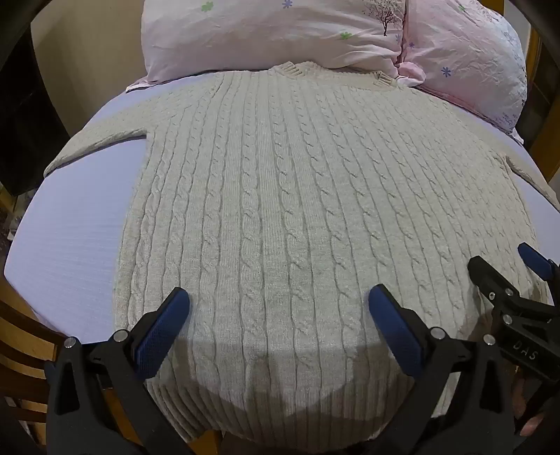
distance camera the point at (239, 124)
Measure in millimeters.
189mm
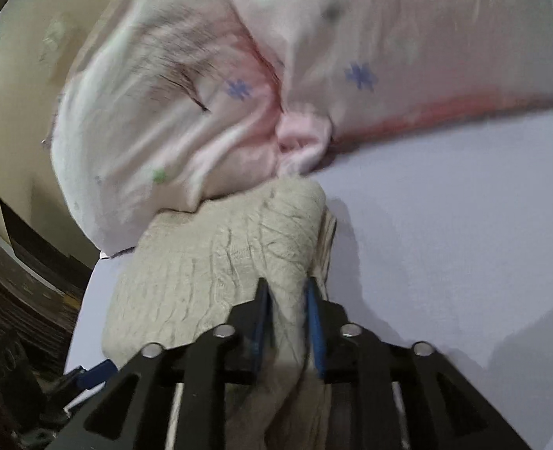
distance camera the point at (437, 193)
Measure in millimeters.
148mm
